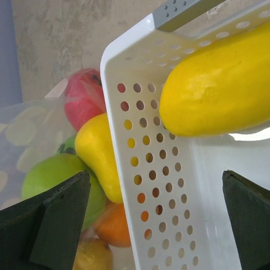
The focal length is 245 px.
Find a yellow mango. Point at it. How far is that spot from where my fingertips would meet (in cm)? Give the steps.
Where the fingertips would meet: pixel (156, 181), depth ≈ 14.8 cm
Yellow mango: pixel (242, 76), depth ≈ 14.9 cm
Forward = object depth - fingertip depth = 14.9 - 14.8 = 0.1 cm
Right of the fingertips ≈ 5.3 cm
Down from the fingertips ≈ -6.4 cm
Straight-line distance = √(forward² + right² + down²) = √(0.1² + 5.3² + (-6.4)²) = 8.3 cm
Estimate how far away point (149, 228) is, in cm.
19.6
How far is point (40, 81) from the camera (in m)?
0.494
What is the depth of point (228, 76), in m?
0.152
